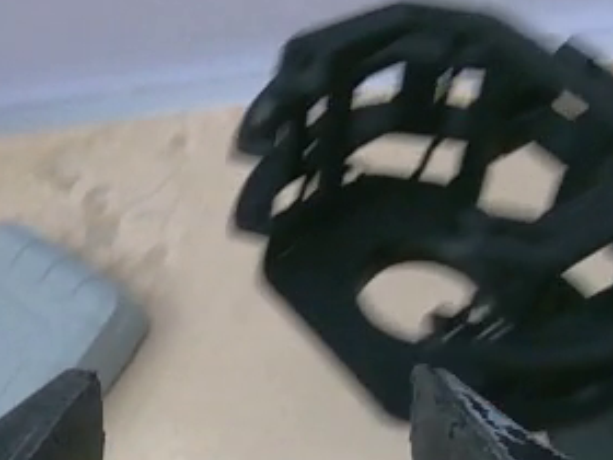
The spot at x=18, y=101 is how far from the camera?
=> 68.5 cm.
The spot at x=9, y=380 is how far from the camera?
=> 50.4 cm.
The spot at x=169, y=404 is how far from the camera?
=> 52.1 cm.
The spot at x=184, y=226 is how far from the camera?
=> 57.6 cm.
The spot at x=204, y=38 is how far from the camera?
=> 60.6 cm.
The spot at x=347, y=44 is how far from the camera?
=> 20.7 cm.
